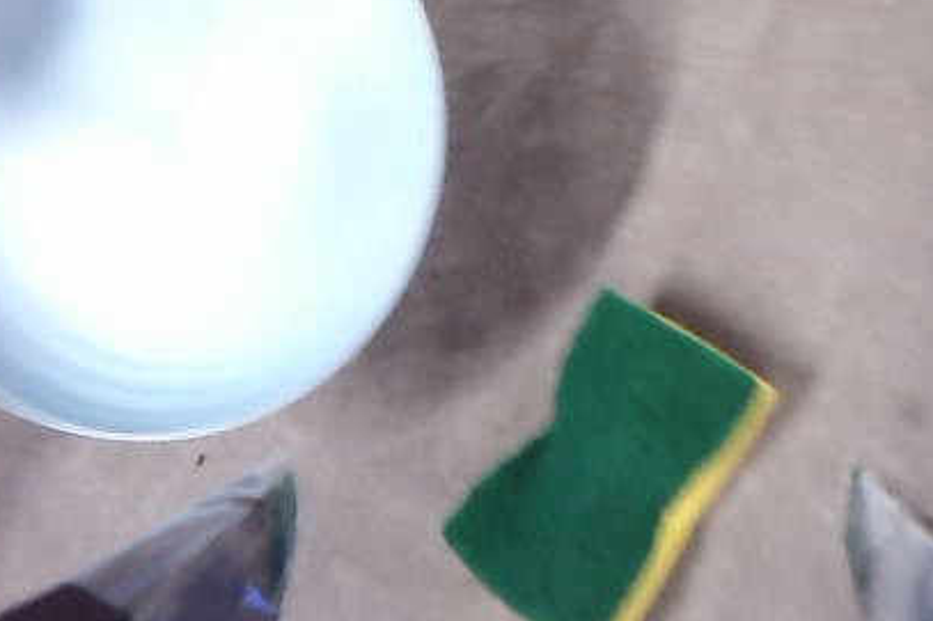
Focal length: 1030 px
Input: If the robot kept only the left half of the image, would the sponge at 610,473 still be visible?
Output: no
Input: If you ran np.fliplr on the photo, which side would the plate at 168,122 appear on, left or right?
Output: right
